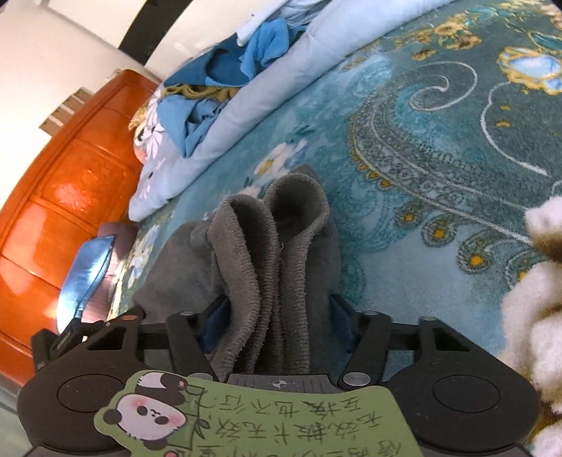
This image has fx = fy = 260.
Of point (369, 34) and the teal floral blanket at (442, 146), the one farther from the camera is point (369, 34).
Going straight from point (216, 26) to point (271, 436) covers 1874 mm.
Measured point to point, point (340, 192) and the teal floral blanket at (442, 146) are 91 mm apart.
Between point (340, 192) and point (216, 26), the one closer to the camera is point (340, 192).
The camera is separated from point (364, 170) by 206 mm.
